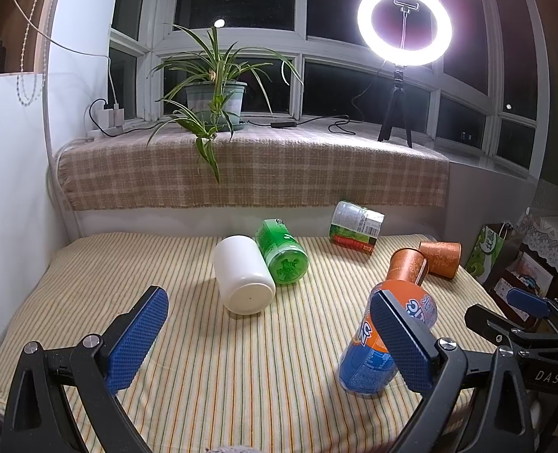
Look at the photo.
Point [235, 145] is more remote from the camera than point [211, 334] by 0.14 m.
Point [114, 301] sits 0.30 m from the camera.
From the camera's viewpoint, the farther of point [167, 160] and point [414, 295] is point [167, 160].
The distance from the camera to point [83, 135] is 0.47 m.
Point [64, 132] appears at a camera distance of 0.38 m.
The 3D distance between point [235, 145] and point [83, 135] comes to 0.45 m.
